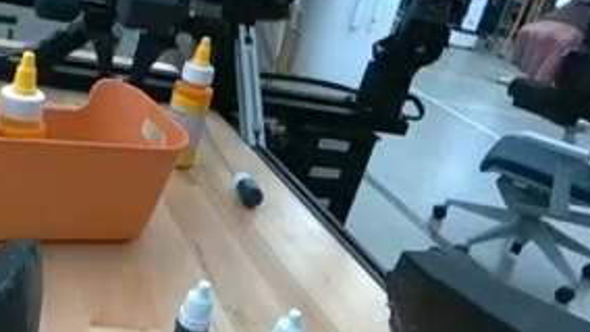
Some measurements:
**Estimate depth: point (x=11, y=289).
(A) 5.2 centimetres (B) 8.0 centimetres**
(B)

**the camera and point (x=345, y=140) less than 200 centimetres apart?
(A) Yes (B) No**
(A)

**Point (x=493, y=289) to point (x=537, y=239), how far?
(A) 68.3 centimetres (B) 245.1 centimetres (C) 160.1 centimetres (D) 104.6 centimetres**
(B)

